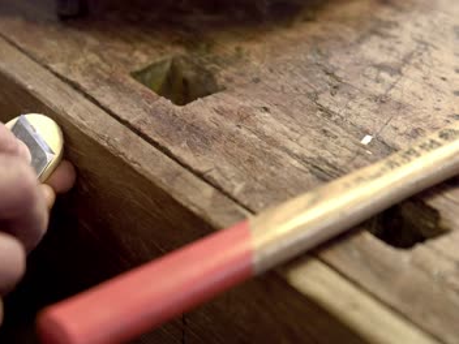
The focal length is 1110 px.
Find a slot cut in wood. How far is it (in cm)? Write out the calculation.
Location: (179, 80)
Edges: (131, 73), (222, 87)
Apparent size = √((222 - 131)² + (87 - 73)²) = 92 px
Actual size ≈ 4.2 cm
Depth = focal length · actual size / apparent size = 1110 · 4.2 / 92 = 50.7 cm
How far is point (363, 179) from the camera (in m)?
0.391
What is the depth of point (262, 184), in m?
0.417
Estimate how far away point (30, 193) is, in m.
0.365
